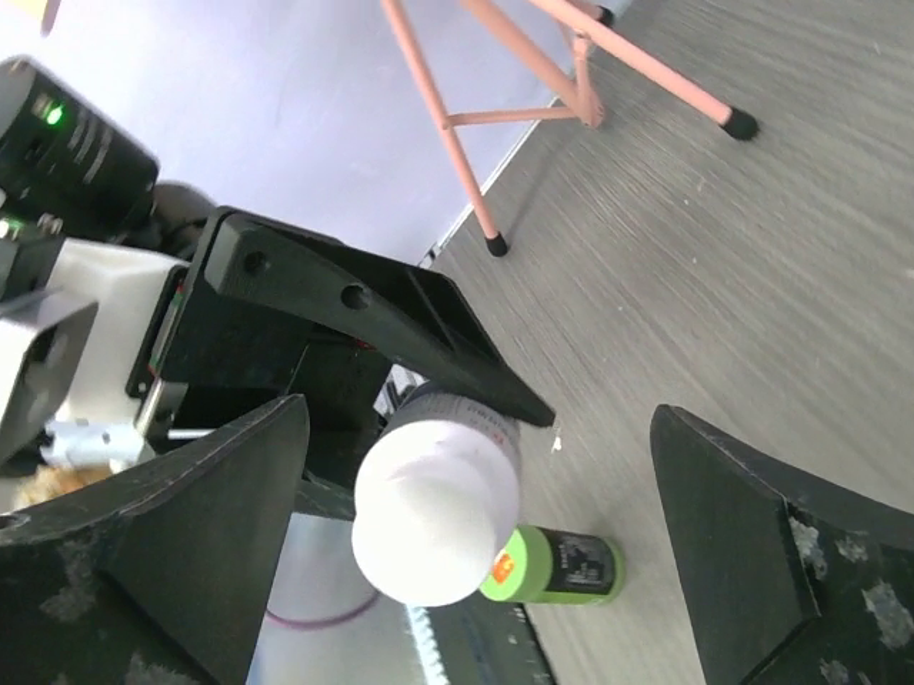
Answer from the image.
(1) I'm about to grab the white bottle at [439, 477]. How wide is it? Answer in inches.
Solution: 1.9in
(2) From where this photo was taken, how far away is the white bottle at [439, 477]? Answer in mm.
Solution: 164mm
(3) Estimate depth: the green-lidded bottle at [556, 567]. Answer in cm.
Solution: 39.8cm
